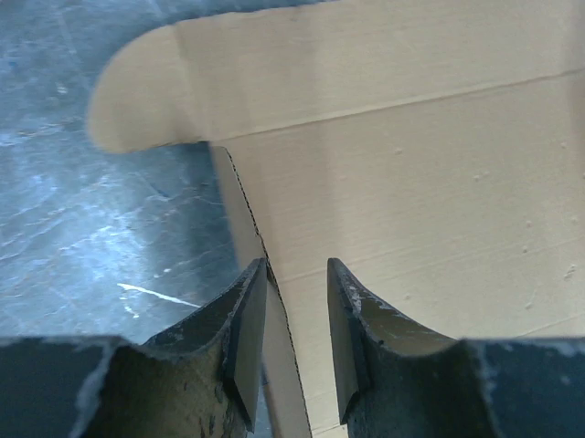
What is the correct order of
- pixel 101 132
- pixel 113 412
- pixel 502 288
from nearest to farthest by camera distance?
pixel 113 412, pixel 101 132, pixel 502 288

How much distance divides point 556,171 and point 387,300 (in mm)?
149

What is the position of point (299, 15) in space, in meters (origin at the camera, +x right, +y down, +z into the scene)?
(0.001, -0.113, 0.196)

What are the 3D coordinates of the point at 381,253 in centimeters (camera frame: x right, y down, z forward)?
(5.5, 2.3, 23.3)

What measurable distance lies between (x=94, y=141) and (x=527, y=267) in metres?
0.291

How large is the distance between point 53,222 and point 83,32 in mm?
98

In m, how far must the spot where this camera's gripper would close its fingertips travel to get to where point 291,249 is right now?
0.076

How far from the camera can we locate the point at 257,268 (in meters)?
0.128

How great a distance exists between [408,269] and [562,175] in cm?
12.8

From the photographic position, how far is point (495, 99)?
22.8cm

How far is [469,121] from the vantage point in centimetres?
22.8

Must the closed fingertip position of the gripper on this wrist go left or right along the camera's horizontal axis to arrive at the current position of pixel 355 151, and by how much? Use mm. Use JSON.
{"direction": "right", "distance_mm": 37}

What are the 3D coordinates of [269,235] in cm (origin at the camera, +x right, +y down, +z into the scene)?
(-1.8, 1.1, 22.0)

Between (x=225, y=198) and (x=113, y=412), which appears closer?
(x=113, y=412)

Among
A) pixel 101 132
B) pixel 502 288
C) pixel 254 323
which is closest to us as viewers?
pixel 254 323

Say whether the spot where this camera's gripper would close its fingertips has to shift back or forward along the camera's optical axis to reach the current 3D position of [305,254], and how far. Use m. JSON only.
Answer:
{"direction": "forward", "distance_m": 0.079}

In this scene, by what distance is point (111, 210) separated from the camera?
0.648 ft

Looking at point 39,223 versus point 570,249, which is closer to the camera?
point 39,223

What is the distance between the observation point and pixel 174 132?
195mm

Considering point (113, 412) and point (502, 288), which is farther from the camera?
point (502, 288)

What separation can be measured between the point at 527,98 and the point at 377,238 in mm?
137

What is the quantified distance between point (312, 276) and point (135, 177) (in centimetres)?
12.2

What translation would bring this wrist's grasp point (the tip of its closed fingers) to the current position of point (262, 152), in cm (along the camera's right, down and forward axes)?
(-1.8, -5.8, 5.9)

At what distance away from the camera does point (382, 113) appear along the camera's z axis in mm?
217

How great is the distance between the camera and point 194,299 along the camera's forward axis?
0.228 metres

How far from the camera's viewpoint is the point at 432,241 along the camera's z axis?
238mm

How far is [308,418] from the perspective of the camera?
0.265 metres
